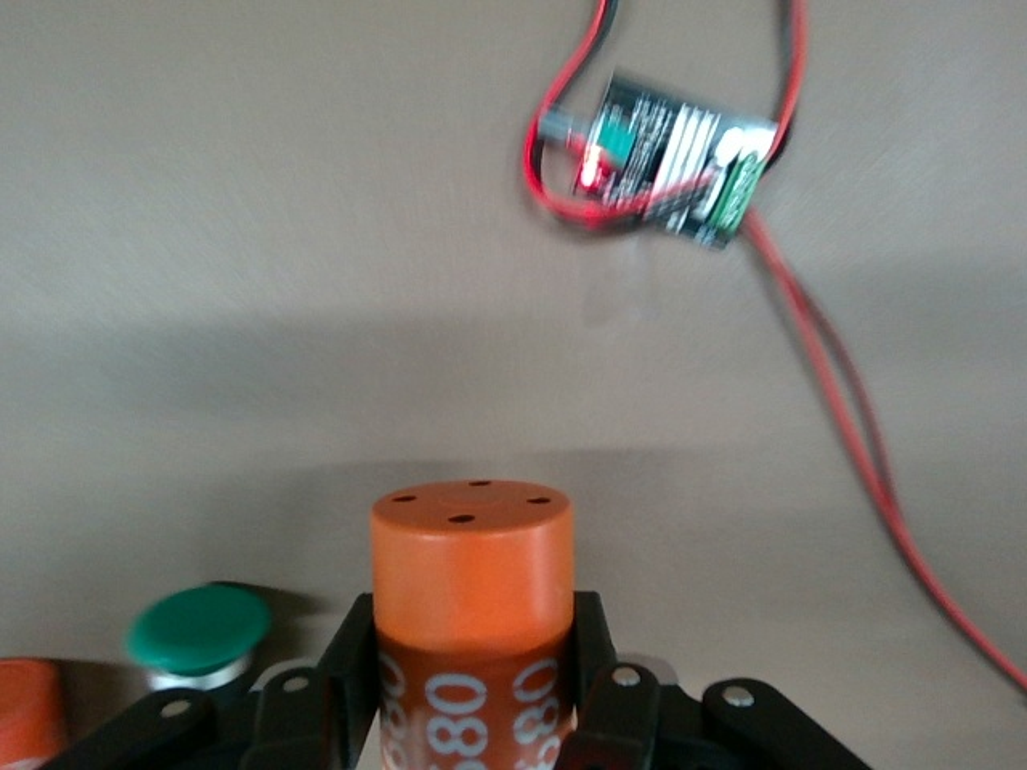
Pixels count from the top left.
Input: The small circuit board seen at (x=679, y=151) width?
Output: 4.9 centimeters
